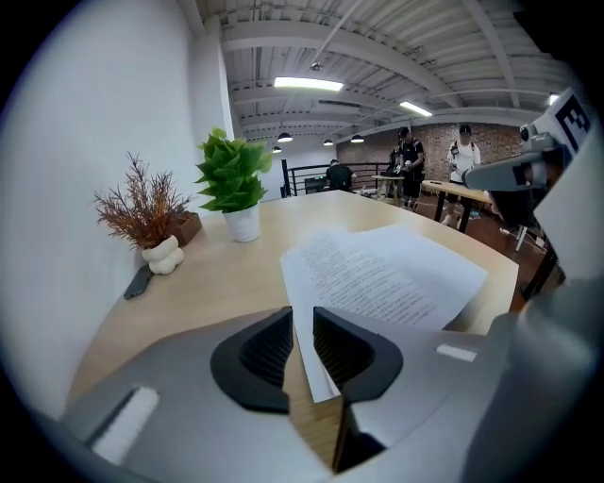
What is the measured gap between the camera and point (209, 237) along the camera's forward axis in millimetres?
473

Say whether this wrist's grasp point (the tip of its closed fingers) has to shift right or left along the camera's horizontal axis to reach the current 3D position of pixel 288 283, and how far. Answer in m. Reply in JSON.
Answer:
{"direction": "left", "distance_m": 0.026}

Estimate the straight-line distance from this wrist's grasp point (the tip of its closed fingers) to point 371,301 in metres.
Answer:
0.119

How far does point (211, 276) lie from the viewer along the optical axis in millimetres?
272

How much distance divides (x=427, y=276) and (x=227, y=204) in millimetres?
430

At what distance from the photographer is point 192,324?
0.173 metres

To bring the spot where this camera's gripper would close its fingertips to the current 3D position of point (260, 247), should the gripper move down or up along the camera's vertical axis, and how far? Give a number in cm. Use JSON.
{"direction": "up", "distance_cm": 3.0}

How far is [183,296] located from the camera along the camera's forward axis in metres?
0.224

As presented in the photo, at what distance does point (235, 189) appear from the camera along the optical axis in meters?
0.332

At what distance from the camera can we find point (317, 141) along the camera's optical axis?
5.275 meters

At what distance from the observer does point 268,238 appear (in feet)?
1.321

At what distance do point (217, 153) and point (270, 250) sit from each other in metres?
0.247

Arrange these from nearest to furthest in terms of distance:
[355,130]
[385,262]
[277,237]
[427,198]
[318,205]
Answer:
[385,262] → [277,237] → [318,205] → [427,198] → [355,130]

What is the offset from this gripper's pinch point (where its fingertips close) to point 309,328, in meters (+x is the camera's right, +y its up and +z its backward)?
(0.005, -0.061, -0.052)

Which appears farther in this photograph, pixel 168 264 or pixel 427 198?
pixel 427 198

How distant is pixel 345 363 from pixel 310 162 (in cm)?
634.5

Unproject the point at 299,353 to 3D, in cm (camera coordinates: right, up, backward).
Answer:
(0.1, -13.3, -13.8)

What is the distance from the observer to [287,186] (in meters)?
4.270

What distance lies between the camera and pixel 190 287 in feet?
0.809

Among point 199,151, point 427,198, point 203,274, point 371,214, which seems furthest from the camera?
point 427,198

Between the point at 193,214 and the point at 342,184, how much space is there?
8.704ft

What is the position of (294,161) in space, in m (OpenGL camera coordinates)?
(-0.163, 3.115, -5.365)

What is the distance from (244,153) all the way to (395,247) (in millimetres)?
397

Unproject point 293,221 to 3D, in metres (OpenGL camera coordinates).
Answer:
(-0.018, 0.061, -0.497)

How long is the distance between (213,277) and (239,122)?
5.395 m

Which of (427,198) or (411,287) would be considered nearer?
(411,287)

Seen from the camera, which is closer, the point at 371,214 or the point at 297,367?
the point at 297,367
